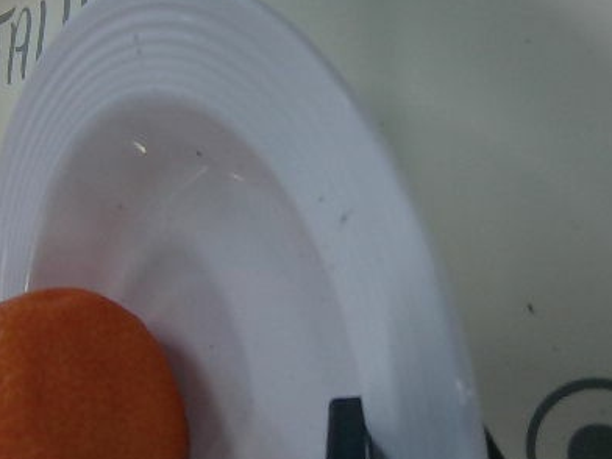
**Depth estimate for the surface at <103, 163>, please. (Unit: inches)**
8.4 in

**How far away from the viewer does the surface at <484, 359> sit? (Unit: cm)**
17.3 cm

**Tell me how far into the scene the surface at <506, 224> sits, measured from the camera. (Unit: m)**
0.167 m

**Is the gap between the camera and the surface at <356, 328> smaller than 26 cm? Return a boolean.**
true

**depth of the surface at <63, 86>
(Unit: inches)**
8.1 in

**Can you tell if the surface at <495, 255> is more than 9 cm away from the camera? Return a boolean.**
true

